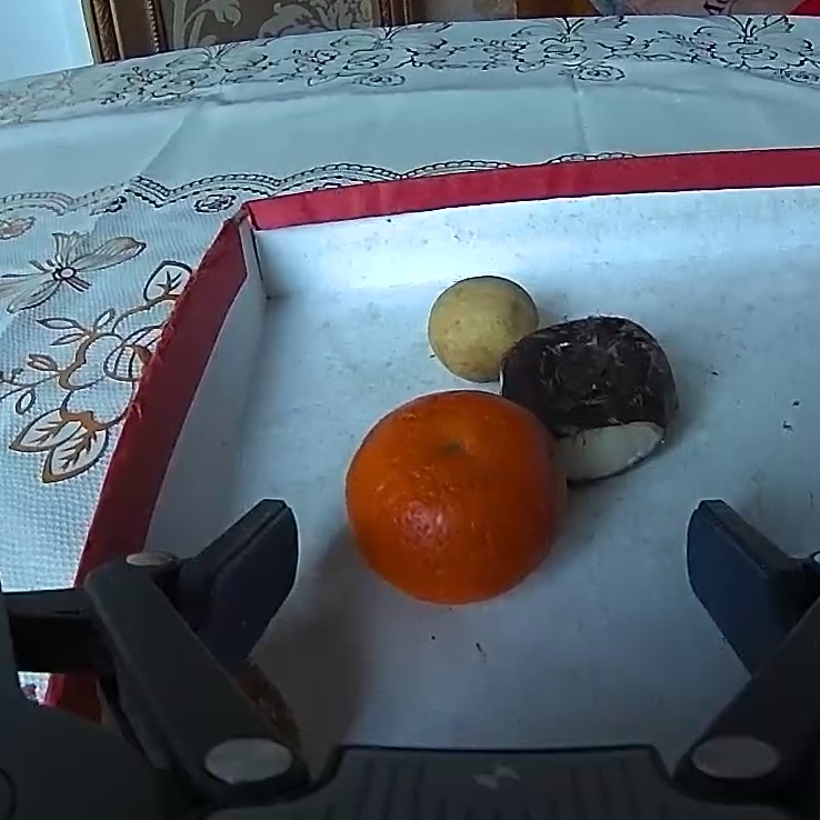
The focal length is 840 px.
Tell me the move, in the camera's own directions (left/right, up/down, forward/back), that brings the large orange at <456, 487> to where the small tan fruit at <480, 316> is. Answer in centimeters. 0.4 cm right, 3.1 cm up and 5.8 cm forward
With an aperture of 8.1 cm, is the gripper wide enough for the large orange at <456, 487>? yes
